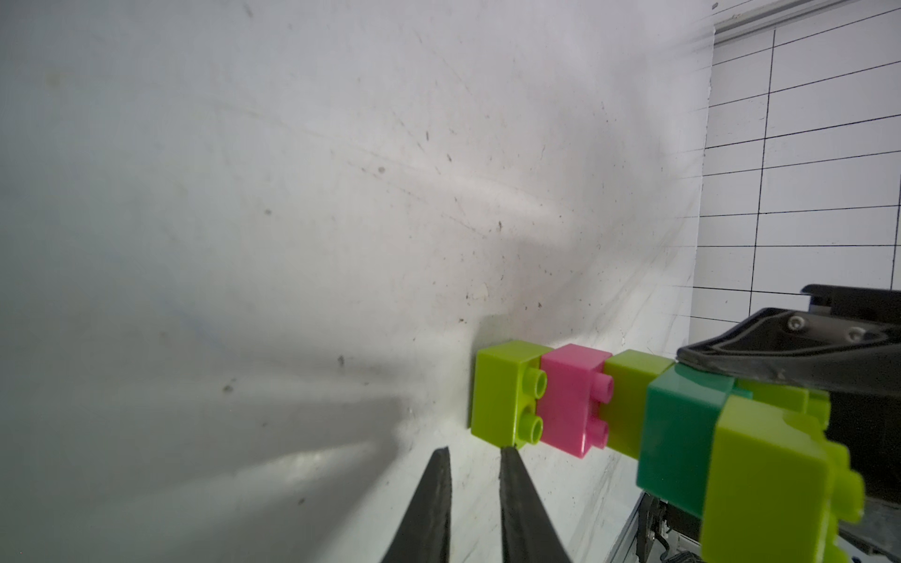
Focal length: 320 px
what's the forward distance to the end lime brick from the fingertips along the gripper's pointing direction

21 mm

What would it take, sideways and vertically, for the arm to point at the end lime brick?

right 15 mm, up 4 mm

